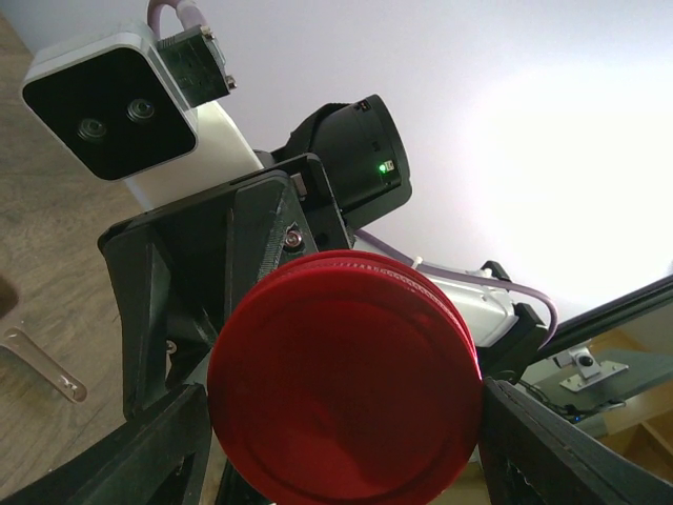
Operator: How much more forward travel do the fingers need to be level with the brown plastic scoop (inches)? Tell me briefly.
Robot: 8.6 inches forward.
Operator: Move the end effector until it points at the round red lid — how far in each direction, sideways and vertical (inches)? Tell me briefly.
Robot: That's 0.0 inches to the right and 0.4 inches up.
Operator: Do we move right or left to line up with the brown plastic scoop? Tell me briefly.
Robot: My answer: left.
Operator: What's the z-distance of the round red lid from the camera (inches)? Tell me briefly.
Robot: I'd estimate 3.4 inches.
